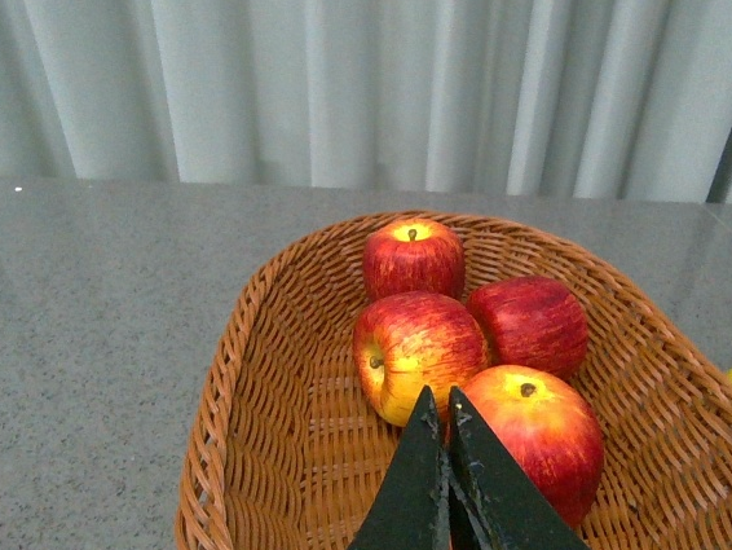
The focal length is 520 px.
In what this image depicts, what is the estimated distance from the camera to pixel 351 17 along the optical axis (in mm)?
551

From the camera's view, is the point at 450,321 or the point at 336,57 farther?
the point at 336,57

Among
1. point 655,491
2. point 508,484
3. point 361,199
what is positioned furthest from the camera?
point 361,199

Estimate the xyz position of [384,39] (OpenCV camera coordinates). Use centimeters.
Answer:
(2.1, -26.5, 58.4)

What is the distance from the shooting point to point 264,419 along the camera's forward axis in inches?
9.84

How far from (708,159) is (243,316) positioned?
0.581 metres

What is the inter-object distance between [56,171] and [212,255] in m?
0.372

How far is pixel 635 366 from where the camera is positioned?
0.280 meters

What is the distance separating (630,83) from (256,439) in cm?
55.2

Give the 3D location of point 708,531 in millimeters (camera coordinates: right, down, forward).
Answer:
(142, 106, 204)

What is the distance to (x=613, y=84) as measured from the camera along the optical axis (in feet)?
1.841

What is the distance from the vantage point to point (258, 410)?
0.814 ft

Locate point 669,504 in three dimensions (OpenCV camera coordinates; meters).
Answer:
(0.139, 0.105, 0.227)

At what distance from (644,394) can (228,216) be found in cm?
43.6

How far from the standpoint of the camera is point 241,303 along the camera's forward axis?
0.977 ft

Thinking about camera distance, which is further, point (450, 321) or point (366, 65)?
point (366, 65)

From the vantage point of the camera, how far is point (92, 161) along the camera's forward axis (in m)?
0.648

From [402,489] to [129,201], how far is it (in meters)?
0.605

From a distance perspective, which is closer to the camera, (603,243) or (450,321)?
(450,321)

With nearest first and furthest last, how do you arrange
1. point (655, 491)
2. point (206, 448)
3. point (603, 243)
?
point (206, 448) < point (655, 491) < point (603, 243)

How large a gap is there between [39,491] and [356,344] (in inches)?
6.98

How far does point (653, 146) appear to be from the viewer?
2.030 feet

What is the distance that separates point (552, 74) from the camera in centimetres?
56.1
